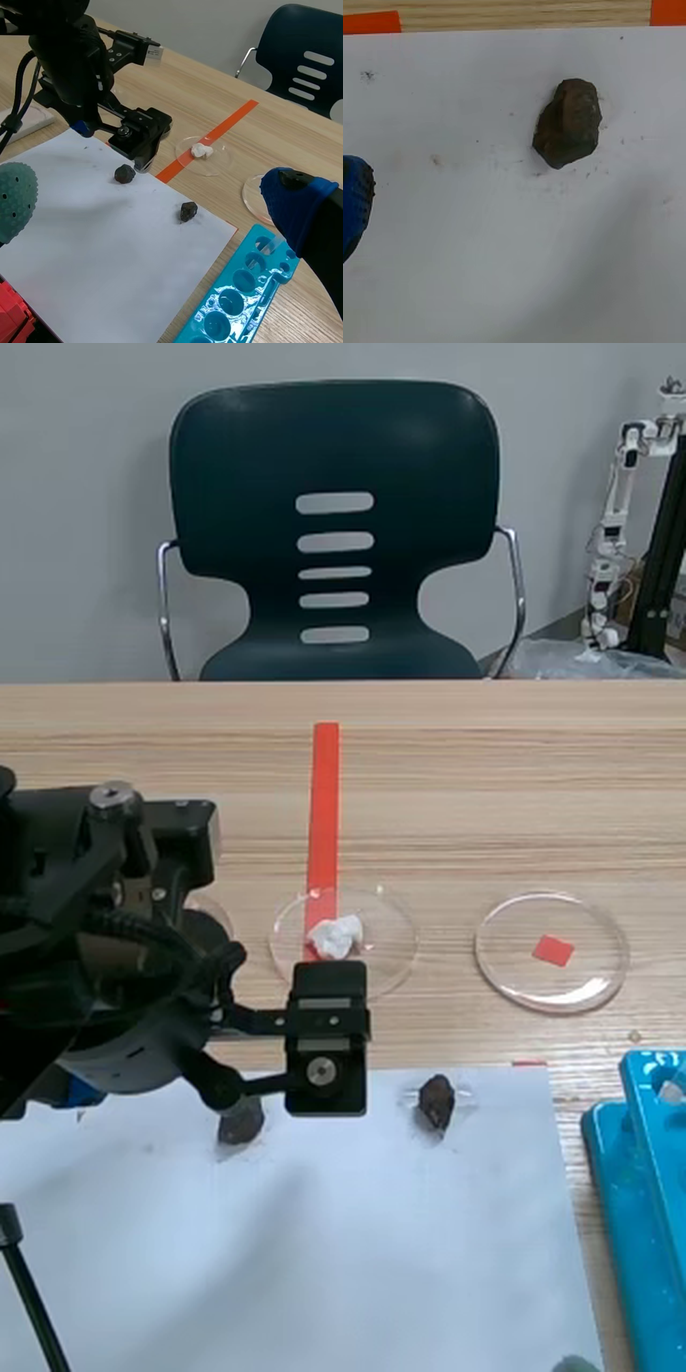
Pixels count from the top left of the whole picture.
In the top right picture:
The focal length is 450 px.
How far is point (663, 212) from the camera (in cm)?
17.2
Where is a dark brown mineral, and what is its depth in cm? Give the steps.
Position in the image: (567, 123)
Edge pixels: (555, 167), (584, 81)
Size in the image = sqrt((584 - 555)**2 + (167 - 81)**2) = 91 px
True size ~ 3.0 cm
Depth = focal length * true size / size in the image = 450 * 3.0 / 91 = 14.8 cm
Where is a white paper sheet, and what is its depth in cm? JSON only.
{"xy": [511, 323], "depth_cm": 18.5}
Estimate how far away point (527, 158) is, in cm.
16.2
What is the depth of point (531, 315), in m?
0.18
